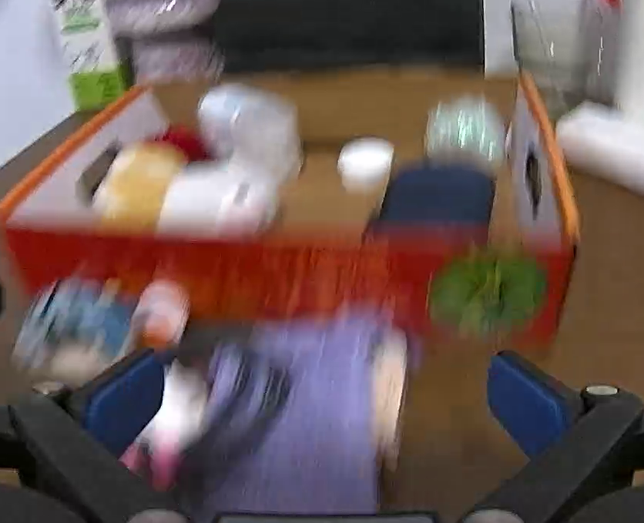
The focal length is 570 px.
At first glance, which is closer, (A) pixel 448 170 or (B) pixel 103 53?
(A) pixel 448 170

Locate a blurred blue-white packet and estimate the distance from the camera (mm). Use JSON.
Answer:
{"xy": [79, 331], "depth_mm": 278}

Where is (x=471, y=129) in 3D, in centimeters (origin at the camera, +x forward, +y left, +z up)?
(39.8, -10.8, 9.5)

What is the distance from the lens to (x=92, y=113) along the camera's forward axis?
629 mm

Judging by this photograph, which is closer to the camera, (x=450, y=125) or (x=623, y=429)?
(x=623, y=429)

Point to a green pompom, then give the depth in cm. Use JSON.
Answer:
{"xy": [487, 285], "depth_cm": 25.9}

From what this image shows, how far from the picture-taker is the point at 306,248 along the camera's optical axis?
10.41 inches

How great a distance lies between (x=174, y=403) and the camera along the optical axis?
24.5 centimetres

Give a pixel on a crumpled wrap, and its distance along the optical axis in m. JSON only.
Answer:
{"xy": [463, 124], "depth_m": 0.401}

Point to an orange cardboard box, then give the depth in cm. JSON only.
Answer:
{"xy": [250, 263], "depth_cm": 27.7}

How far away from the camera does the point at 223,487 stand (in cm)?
22.1

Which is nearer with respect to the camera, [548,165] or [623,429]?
[623,429]

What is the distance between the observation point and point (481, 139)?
395mm

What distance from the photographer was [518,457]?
0.759 ft

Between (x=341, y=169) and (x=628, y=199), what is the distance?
0.221 meters

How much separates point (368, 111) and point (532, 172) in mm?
152

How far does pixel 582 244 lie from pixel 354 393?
208mm

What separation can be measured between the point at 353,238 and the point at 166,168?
0.554 feet

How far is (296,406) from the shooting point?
9.42 inches

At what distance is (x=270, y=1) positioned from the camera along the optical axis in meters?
0.498

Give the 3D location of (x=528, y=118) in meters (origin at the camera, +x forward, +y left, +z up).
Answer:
(0.368, -0.143, 0.097)
